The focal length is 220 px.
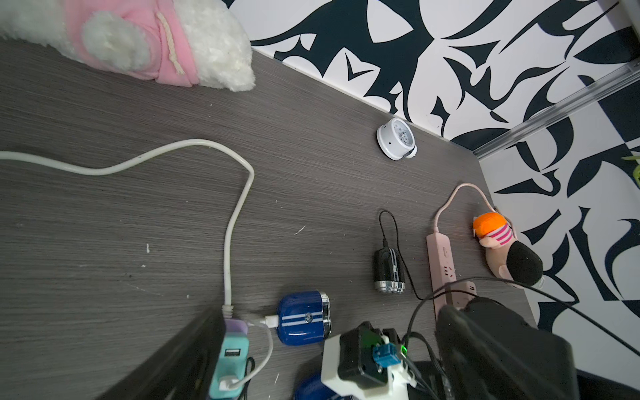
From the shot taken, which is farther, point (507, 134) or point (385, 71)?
point (507, 134)

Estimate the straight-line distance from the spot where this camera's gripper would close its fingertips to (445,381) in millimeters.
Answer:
201

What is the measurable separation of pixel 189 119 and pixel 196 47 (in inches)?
3.72

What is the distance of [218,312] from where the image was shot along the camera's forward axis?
0.097m

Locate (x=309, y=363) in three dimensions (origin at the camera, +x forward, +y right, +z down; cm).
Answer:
(28.8, -2.2, 20.6)

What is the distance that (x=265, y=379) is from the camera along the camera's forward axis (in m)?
0.259

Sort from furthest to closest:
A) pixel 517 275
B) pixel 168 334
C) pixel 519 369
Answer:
pixel 517 275 → pixel 168 334 → pixel 519 369

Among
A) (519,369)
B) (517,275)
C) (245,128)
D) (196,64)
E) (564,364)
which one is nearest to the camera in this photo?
(519,369)

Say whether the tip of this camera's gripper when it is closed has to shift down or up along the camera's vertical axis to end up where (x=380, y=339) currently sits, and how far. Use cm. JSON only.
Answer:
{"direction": "down", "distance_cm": 8.2}

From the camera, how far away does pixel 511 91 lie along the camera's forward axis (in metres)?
0.618

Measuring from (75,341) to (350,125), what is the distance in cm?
50.4

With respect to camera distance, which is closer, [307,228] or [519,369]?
[519,369]

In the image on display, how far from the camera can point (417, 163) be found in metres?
0.594

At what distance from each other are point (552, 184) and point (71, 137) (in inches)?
40.00

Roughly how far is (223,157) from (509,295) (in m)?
0.730

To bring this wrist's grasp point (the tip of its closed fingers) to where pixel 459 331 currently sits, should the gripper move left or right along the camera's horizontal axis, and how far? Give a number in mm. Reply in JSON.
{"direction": "right", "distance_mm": 45}

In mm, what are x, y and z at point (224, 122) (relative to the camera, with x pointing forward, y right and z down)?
(356, -162, -104)

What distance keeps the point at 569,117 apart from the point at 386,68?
1.847 feet

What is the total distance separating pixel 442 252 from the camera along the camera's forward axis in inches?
18.14

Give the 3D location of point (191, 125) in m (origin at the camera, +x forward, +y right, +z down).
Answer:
(0.328, -0.197, -0.092)

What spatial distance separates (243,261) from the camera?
0.294m

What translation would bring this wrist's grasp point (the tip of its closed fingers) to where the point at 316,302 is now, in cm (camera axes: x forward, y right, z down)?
(19.2, -1.2, 8.2)

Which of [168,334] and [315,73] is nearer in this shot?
[168,334]

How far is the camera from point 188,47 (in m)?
0.275

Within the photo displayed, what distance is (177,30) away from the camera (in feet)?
0.869

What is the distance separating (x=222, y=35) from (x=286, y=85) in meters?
0.185

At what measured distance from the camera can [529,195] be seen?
68.5 centimetres
